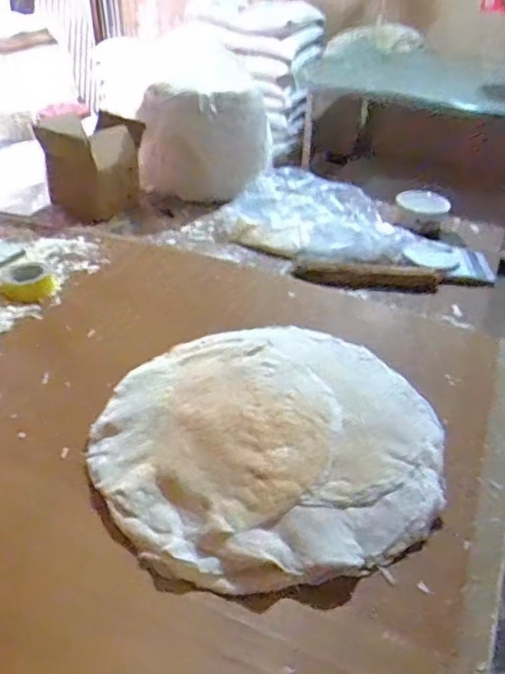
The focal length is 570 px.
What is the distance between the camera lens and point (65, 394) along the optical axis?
3.116 feet

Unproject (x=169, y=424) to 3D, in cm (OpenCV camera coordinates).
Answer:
(-12.5, 13.2, 86.1)

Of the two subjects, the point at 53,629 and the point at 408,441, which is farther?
the point at 408,441

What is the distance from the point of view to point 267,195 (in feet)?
5.265

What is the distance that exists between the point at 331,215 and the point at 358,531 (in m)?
0.959

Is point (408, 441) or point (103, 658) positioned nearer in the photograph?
point (103, 658)

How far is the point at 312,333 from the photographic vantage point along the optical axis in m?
1.082

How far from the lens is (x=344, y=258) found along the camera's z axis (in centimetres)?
149.2

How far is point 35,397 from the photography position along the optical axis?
948 millimetres

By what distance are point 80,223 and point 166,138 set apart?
33.9cm

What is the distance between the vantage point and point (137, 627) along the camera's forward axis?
2.148 ft

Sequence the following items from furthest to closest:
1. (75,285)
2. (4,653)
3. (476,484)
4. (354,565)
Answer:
(75,285), (476,484), (354,565), (4,653)

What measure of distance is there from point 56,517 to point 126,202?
1062 millimetres

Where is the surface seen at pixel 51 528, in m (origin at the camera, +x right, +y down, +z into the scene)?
(-0.263, 0.251, 0.750)

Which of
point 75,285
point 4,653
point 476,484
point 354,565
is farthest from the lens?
point 75,285

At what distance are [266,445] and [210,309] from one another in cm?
49.1

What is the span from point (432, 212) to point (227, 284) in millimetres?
741

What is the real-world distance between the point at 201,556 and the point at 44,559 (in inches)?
7.68

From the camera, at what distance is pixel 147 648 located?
63.6 cm

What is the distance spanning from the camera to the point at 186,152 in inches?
64.63

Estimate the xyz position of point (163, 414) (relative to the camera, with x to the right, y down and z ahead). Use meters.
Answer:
(-0.137, 0.120, 0.880)

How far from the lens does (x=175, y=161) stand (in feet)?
5.438

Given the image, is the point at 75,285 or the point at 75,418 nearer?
the point at 75,418
